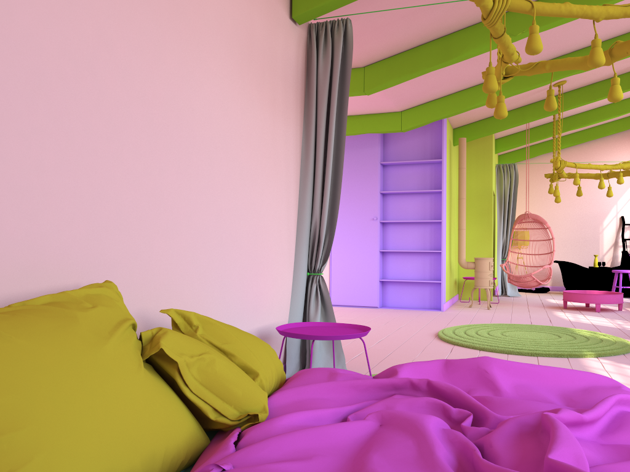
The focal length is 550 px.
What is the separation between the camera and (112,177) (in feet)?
7.51

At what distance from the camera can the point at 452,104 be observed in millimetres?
7578

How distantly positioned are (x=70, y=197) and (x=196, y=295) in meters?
0.98

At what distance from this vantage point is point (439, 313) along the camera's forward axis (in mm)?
8176

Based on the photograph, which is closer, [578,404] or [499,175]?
[578,404]

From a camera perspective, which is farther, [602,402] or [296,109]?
[296,109]

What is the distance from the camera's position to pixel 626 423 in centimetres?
177

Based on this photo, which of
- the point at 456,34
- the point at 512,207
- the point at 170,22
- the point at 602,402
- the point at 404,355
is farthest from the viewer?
the point at 512,207

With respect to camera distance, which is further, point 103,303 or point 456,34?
point 456,34

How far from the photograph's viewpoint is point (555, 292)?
12.3 m

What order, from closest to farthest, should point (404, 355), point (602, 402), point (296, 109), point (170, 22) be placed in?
1. point (602, 402)
2. point (170, 22)
3. point (296, 109)
4. point (404, 355)

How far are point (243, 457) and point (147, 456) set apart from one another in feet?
0.86

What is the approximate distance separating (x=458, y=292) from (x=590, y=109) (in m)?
4.39

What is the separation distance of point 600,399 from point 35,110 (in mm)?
2353

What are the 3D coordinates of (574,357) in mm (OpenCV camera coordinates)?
(2306, 1025, 4852)

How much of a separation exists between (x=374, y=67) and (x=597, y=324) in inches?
173

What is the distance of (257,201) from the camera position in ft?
11.7

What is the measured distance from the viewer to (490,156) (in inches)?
404

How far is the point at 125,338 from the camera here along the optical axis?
170 centimetres

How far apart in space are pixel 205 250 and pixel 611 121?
12142 millimetres

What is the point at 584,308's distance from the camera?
9.08 m

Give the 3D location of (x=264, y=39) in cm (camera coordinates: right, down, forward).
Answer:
(-34, -135, 364)

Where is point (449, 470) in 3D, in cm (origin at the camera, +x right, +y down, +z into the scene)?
(34, 58, 138)
